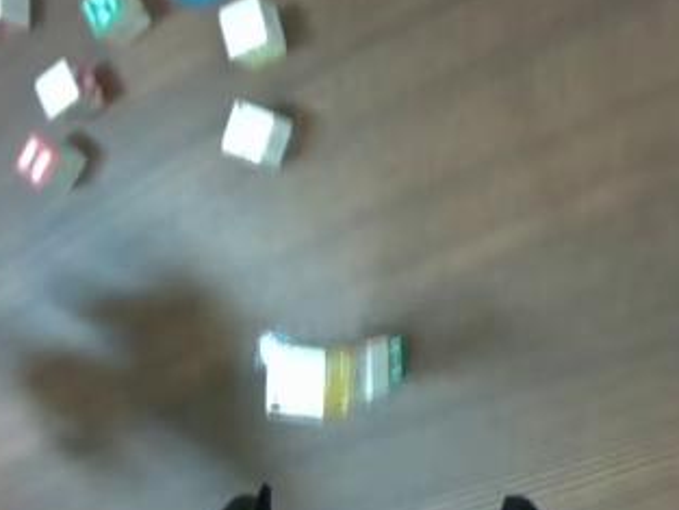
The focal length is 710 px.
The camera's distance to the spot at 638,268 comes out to 39.1 cm.
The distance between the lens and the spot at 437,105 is 43.6 cm.
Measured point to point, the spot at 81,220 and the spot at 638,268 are 39.3 cm apart.
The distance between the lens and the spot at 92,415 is 53.5 cm.
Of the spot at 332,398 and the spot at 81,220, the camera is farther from the spot at 81,220.
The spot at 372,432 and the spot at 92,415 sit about 22.2 cm from each other.
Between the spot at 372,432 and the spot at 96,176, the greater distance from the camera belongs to the spot at 96,176.
